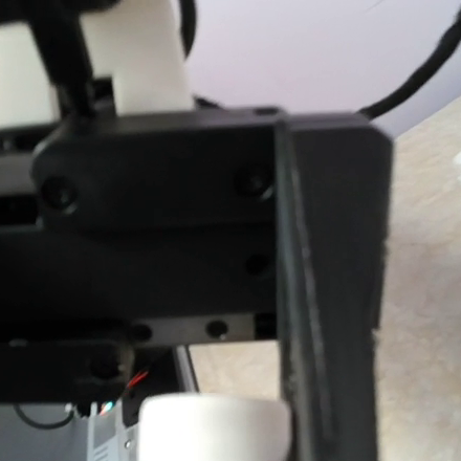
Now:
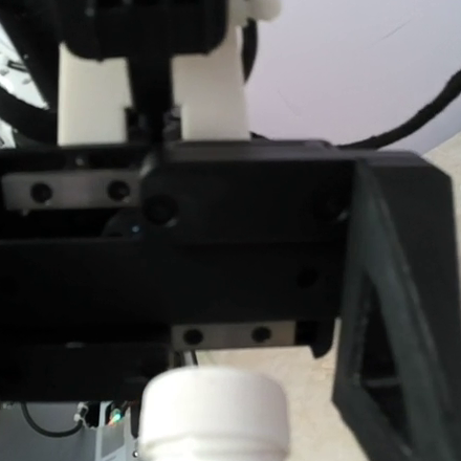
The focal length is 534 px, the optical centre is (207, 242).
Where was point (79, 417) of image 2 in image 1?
[70, 408]
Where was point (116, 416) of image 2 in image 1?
[108, 405]
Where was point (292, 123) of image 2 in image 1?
[279, 98]
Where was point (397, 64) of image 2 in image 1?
[386, 34]
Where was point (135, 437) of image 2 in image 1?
[127, 426]
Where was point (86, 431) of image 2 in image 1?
[77, 421]
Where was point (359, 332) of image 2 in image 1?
moved
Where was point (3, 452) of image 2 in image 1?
out of view
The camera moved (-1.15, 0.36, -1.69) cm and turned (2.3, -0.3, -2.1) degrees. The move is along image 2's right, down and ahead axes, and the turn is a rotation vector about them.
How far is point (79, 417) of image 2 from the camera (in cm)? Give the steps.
Match in image 1: (70, 408)
Lens distortion: too large to triangulate
Depth ~ 59.9 cm
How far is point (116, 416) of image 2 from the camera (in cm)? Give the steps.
Match in image 1: (108, 405)
Lens distortion: too large to triangulate
Depth ~ 58.7 cm
